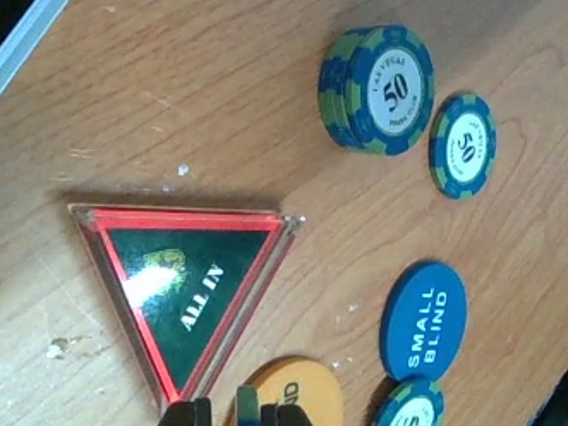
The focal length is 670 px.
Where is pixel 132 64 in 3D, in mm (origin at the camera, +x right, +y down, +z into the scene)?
(-37, -36, 162)

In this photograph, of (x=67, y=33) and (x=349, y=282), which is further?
(x=349, y=282)

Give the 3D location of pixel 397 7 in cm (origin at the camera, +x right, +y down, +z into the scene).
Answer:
(3.7, -6.8, 22.4)

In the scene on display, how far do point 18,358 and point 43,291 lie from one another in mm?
16

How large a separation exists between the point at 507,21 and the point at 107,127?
179mm

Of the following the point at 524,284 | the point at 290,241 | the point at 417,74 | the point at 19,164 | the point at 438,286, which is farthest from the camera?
the point at 524,284

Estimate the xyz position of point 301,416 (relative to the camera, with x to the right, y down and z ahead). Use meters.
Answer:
(0.002, 0.026, 0.086)

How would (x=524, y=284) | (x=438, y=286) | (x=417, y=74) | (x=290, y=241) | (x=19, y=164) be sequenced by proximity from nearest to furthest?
(x=19, y=164)
(x=290, y=241)
(x=417, y=74)
(x=438, y=286)
(x=524, y=284)

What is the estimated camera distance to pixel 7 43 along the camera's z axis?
0.111m

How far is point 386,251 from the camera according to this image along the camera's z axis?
23.9 centimetres

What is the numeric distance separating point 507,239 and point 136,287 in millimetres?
183

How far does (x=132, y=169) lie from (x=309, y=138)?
0.202ft

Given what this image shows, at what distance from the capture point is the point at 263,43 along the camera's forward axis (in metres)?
0.188

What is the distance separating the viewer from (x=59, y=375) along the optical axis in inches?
6.30

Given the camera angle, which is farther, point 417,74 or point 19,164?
point 417,74

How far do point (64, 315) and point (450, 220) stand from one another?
15.7cm

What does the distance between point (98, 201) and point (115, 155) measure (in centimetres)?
1.2

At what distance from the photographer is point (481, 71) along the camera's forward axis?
26.2 centimetres

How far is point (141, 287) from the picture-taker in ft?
0.548

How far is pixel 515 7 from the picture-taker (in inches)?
10.72

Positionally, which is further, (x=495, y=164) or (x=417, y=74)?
(x=495, y=164)

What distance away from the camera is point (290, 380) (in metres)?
0.211

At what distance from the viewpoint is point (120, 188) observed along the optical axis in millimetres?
164
